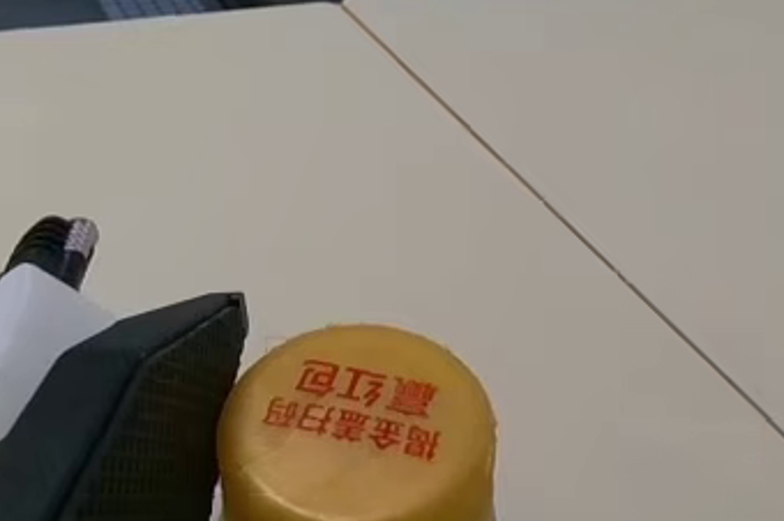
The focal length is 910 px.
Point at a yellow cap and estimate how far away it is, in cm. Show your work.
Pixel: (360, 429)
Endpoints: (224, 489), (492, 489)
Apparent span = 492 - 224 = 268 px
Physical span ≈ 2.5 cm
Depth = focal length × physical span / apparent span = 910 × 2.5 / 268 = 8.5 cm
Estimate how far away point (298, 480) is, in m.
0.083
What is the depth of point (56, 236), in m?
0.135
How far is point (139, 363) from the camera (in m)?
0.074
